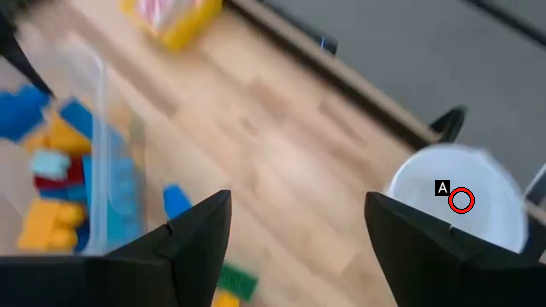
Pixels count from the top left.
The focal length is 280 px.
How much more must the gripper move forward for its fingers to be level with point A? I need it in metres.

Estimated 0.203 m.

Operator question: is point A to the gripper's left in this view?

No

